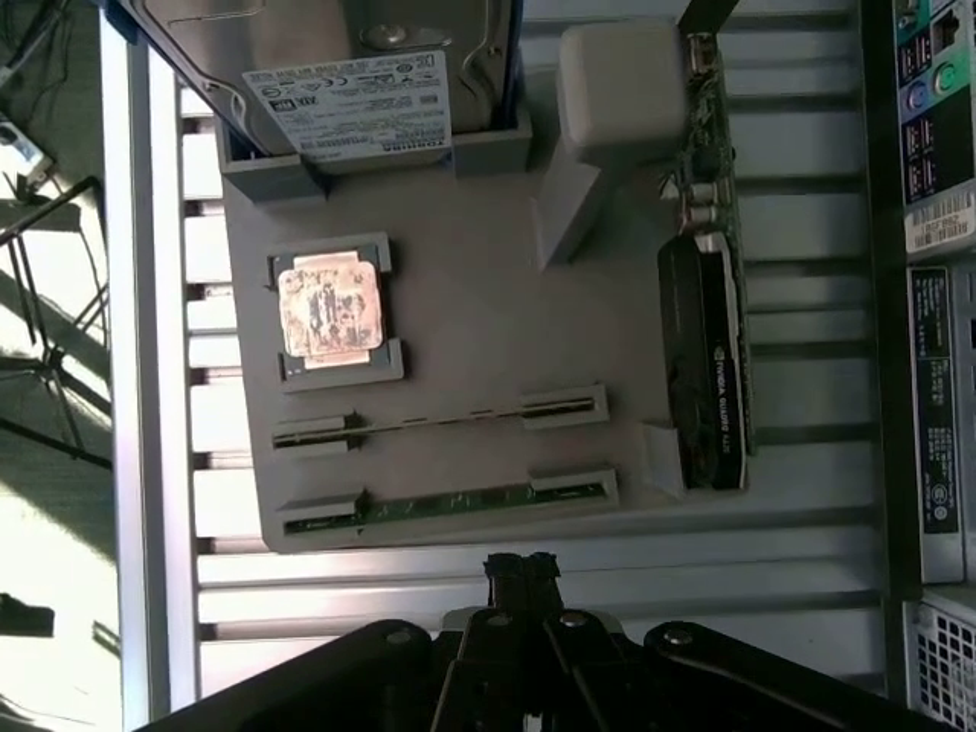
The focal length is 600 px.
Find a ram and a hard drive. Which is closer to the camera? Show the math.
Ram: pixel (459, 497), depth ~ 26.4 cm
Hard drive: pixel (359, 69), depth ~ 18.5 cm
Compare the depths: 18.5 < 26.4
Closer to the camera: hard drive
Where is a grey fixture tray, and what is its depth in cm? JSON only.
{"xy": [475, 337], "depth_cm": 27.5}
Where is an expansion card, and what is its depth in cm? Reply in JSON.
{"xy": [705, 359], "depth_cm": 20.5}
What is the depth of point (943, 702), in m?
0.26
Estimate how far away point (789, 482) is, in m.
0.28
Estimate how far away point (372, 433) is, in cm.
27.4
